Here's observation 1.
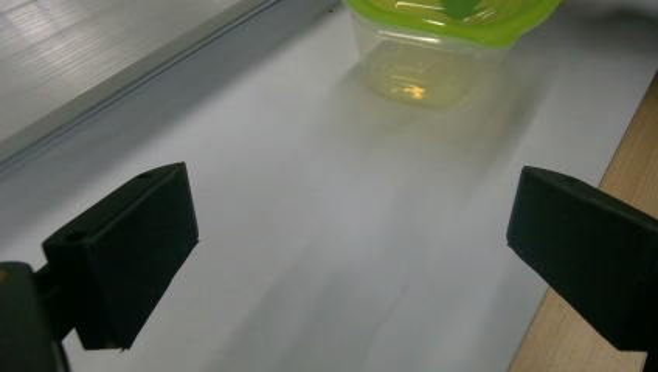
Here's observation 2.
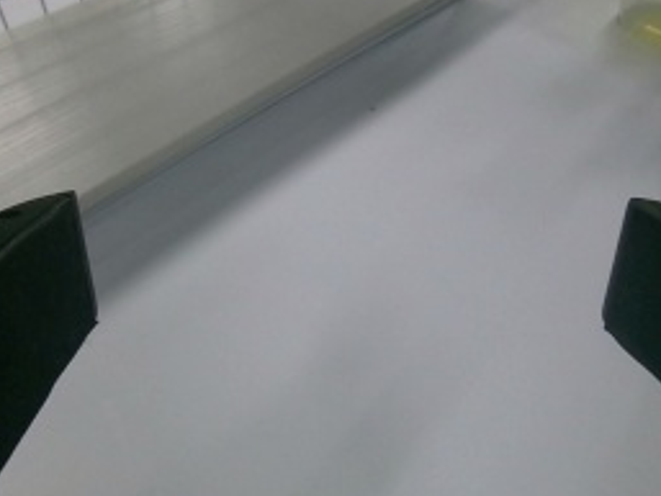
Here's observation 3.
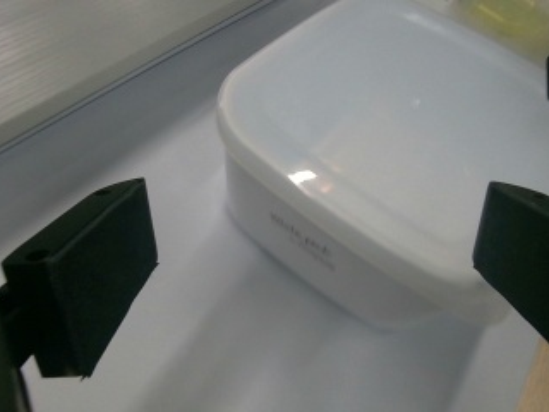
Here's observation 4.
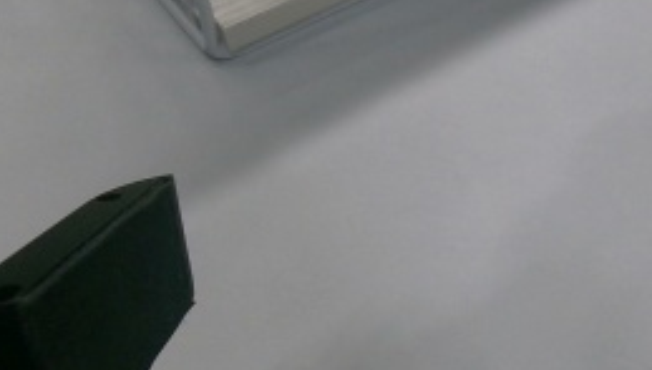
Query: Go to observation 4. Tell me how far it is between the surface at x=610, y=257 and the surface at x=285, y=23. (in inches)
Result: roughly 5.2 inches
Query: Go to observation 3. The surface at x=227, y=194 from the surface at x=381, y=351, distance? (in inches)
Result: roughly 3.7 inches
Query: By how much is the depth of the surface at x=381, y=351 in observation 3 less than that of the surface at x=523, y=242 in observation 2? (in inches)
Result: 4.1 inches
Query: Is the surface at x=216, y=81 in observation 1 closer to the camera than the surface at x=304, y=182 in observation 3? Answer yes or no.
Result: no
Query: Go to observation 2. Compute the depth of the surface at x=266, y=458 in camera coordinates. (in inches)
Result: roughly 7.2 inches
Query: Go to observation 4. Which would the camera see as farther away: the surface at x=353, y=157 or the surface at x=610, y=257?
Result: the surface at x=353, y=157
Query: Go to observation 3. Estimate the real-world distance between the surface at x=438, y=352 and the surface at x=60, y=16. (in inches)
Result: roughly 10.1 inches
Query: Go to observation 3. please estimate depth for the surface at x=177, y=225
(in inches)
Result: roughly 6.6 inches
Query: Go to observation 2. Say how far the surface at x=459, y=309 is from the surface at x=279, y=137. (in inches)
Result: roughly 5.1 inches
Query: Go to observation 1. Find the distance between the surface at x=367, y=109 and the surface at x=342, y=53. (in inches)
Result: roughly 2.1 inches
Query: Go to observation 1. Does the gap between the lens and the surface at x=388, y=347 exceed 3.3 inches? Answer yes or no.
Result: yes
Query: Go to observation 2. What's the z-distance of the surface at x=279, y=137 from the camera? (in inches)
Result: roughly 11.4 inches
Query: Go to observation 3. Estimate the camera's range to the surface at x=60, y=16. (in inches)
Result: roughly 8.3 inches
